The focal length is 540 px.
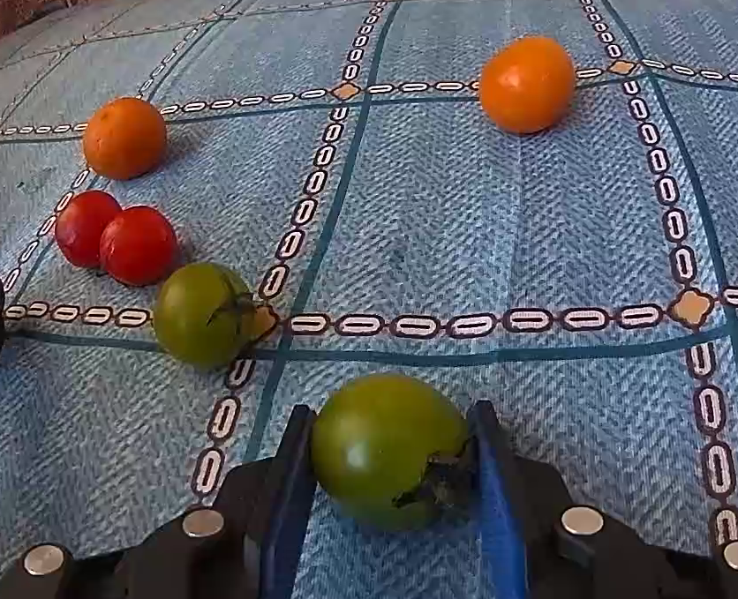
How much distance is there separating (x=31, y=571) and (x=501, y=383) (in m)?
0.113

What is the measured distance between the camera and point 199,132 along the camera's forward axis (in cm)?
24.2

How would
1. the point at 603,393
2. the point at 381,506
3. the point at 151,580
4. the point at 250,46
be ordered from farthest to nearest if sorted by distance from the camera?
the point at 250,46
the point at 603,393
the point at 381,506
the point at 151,580

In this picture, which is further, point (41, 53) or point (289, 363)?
point (41, 53)

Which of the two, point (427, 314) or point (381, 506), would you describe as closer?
point (381, 506)

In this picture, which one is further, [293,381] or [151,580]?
[293,381]

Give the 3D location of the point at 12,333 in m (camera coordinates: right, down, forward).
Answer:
(-0.136, 0.014, 0.176)

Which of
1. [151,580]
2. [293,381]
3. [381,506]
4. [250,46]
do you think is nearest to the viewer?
[151,580]

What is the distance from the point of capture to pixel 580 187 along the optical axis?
0.174 meters

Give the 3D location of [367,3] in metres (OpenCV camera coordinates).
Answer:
(-0.002, -0.188, 0.311)

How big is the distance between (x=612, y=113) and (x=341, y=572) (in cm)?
18.9

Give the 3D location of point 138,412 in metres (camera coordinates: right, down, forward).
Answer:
(-0.068, 0.034, 0.149)

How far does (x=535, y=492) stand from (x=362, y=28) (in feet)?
0.885

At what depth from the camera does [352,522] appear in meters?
0.120

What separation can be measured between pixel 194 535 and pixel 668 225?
0.515 ft

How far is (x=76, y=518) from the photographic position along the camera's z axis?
128mm

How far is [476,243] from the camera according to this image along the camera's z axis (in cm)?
16.7

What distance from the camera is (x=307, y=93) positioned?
244 mm

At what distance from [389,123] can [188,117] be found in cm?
10.6

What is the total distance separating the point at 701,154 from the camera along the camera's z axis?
168mm

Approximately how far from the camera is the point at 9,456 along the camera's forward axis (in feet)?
0.470

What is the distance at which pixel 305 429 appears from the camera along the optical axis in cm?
11.0

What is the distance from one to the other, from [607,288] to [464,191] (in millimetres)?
62
